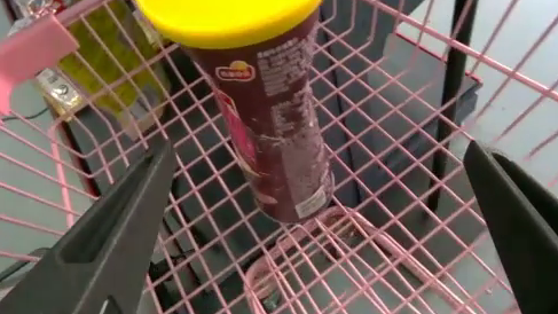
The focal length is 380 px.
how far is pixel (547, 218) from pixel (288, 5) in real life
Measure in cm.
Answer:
9 centimetres
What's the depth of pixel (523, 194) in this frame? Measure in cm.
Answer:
9 centimetres
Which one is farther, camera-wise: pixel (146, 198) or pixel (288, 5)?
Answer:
pixel (288, 5)
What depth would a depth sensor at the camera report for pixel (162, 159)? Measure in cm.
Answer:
11 centimetres
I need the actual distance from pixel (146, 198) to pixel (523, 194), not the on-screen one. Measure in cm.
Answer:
10 centimetres
